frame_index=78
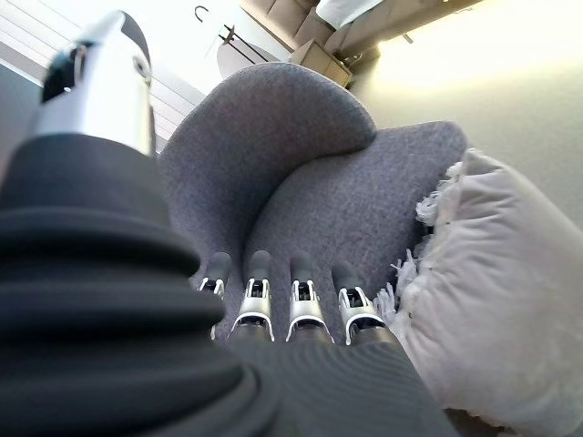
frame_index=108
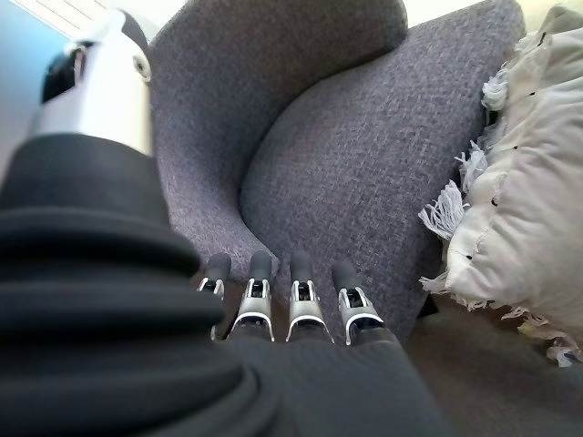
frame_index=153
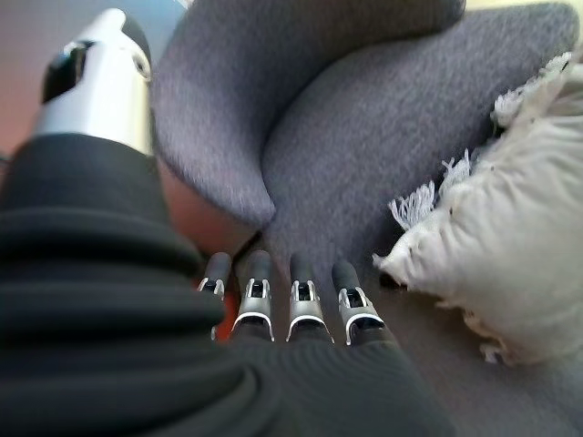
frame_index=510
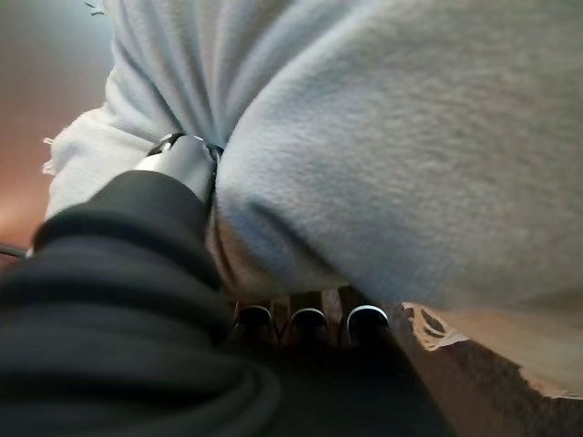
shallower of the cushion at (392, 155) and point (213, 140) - The cushion at (392, 155)
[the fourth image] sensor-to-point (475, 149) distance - 60 millimetres
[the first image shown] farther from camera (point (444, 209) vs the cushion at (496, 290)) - Point (444, 209)
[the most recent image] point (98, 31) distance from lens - 659 millimetres
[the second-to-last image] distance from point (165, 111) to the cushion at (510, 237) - 722 millimetres
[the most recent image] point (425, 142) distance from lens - 62 millimetres
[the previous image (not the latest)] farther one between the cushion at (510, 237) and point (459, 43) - Point (459, 43)
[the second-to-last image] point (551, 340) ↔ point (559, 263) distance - 171 millimetres
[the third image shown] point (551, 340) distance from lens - 440 millimetres
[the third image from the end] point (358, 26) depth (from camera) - 615 millimetres
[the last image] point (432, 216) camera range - 65 millimetres
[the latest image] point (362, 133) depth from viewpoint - 66 millimetres
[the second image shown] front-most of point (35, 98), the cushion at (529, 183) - The cushion at (529, 183)
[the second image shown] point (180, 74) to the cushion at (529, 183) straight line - 795 millimetres
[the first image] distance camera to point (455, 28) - 1275 millimetres
